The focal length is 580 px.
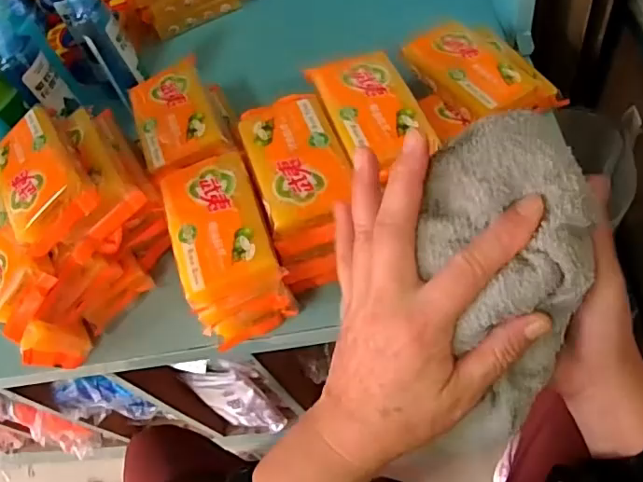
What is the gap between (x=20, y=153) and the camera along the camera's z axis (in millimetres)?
404

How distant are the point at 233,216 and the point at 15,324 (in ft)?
0.64

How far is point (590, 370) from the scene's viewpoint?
29.0 cm

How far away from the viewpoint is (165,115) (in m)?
0.47

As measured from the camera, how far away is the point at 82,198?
0.38 meters

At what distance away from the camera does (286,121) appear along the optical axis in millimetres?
438

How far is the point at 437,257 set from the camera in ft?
0.88

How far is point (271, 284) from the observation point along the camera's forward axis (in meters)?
0.40

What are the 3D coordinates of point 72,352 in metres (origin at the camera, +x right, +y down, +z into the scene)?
(-0.218, 0.091, 0.460)

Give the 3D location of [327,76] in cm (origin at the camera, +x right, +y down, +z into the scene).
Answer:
(0.3, -13.6, 46.0)

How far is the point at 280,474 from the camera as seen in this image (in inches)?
11.21

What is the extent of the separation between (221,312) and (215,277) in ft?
0.12

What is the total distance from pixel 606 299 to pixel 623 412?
0.242 ft

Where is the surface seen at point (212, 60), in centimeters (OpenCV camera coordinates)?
(-12.7, -21.2, 63.7)

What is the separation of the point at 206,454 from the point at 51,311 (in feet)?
0.89

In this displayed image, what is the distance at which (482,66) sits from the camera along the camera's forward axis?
474 mm
